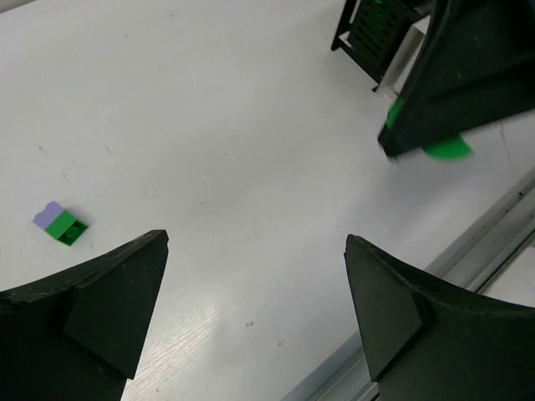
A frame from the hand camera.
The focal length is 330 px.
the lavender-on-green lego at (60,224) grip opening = 1.3 inches
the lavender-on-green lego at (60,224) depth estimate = 14.5 inches
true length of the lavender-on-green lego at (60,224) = 1.9 inches
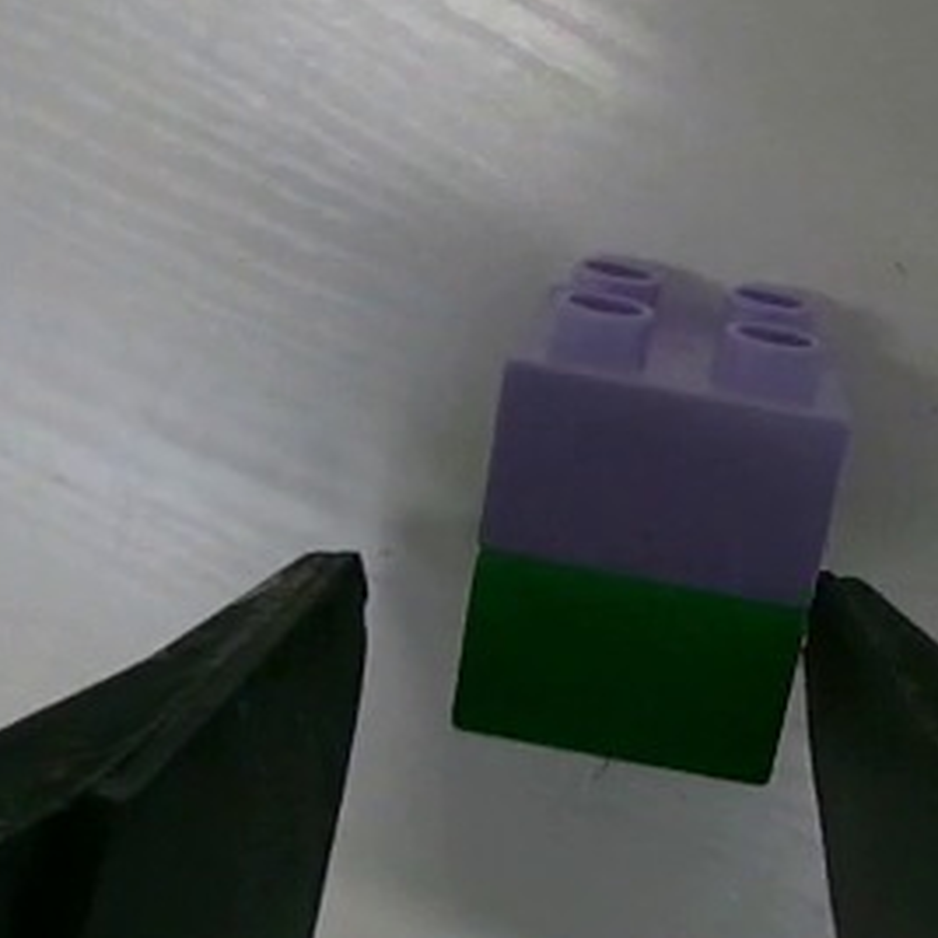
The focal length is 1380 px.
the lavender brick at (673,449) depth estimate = 4.9 inches
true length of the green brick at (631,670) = 1.2 inches
